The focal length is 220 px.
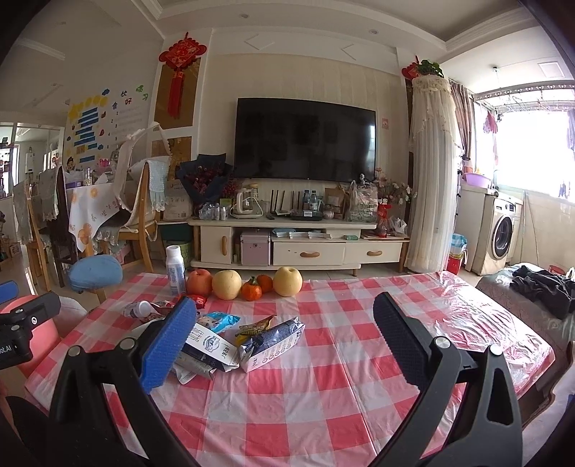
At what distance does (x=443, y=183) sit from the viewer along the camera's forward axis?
1422 mm

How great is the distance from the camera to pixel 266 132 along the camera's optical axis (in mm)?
1664

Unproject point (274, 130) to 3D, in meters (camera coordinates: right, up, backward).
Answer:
(-0.079, 0.850, -1.663)

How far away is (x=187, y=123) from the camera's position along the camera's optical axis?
5.334ft

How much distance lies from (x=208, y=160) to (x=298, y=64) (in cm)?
119.7

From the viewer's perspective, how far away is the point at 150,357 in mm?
61

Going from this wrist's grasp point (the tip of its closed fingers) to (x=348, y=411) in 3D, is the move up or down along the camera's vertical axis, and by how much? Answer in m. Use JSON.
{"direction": "down", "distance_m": 0.226}

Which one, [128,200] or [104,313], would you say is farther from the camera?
[128,200]

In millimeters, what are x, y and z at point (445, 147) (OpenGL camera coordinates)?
(1325, 711, -1347)

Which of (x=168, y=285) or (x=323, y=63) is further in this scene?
(x=323, y=63)

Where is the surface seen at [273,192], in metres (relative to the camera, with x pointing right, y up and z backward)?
(-0.091, 0.354, -1.837)

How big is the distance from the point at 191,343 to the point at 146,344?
27.1 cm

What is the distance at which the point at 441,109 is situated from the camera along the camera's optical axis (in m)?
1.248

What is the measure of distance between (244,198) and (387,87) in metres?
1.770

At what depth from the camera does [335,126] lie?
1.684 meters

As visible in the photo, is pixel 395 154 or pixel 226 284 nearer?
pixel 226 284

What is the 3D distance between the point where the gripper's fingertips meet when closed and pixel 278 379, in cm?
26.7

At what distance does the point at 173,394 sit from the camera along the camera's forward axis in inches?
9.44

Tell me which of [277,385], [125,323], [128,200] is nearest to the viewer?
[277,385]

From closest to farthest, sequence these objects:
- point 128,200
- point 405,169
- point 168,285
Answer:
point 168,285
point 128,200
point 405,169

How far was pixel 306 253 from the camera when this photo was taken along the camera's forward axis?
164.0 cm

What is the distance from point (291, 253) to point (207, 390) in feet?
4.525

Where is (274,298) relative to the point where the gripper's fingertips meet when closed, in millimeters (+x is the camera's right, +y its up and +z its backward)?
(-28, -135, -439)

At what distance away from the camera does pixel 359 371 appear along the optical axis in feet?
1.037

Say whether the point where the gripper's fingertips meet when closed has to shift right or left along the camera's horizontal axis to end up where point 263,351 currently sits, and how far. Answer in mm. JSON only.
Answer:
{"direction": "left", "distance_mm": 33}

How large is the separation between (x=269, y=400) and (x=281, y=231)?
1.437 meters

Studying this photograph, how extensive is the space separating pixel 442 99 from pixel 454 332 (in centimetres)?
186.0
